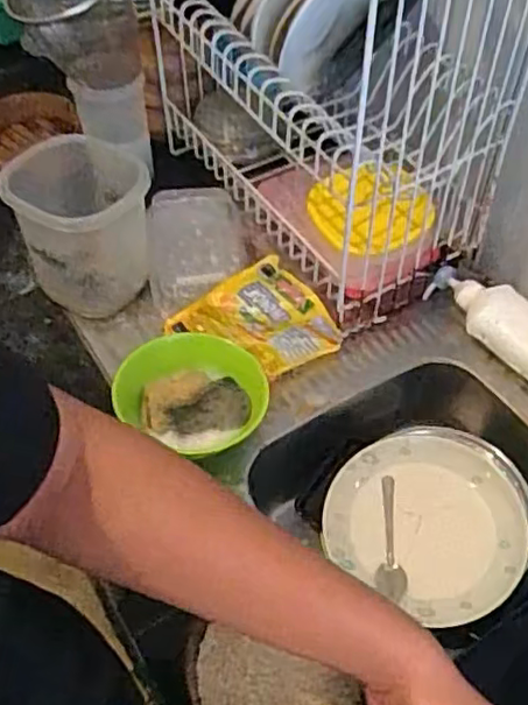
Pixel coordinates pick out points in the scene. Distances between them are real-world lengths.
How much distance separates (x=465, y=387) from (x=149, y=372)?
37.2 cm

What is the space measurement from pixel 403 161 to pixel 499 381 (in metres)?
0.277

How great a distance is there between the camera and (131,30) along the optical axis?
38.23 inches

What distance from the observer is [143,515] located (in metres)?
0.396

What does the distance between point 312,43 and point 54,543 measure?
2.165ft

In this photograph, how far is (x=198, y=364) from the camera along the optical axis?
77.0cm

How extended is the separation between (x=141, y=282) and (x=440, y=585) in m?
0.491

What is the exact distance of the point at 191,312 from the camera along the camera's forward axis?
852 millimetres

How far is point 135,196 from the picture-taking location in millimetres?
787

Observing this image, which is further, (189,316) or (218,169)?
(218,169)

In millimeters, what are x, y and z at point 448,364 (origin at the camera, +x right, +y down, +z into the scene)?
(223, 16, 837)

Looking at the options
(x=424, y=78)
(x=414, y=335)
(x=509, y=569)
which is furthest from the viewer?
(x=414, y=335)

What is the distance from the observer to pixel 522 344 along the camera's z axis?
793 mm

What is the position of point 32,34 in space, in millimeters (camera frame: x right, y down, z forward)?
(-269, -373, 900)

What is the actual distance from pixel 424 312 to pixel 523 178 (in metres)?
0.199

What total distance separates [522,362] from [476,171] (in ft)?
0.746

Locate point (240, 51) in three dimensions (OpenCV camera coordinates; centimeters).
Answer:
(-2.1, -32.7, 81.1)

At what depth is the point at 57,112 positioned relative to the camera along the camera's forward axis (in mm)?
1043

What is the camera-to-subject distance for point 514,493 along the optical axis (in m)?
0.778

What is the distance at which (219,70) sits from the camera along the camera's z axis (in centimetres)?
82.1

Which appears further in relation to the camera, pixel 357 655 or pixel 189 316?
pixel 189 316

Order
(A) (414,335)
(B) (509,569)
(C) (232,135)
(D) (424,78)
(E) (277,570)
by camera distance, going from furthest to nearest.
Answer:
(C) (232,135)
(A) (414,335)
(D) (424,78)
(B) (509,569)
(E) (277,570)

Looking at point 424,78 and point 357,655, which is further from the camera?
point 424,78
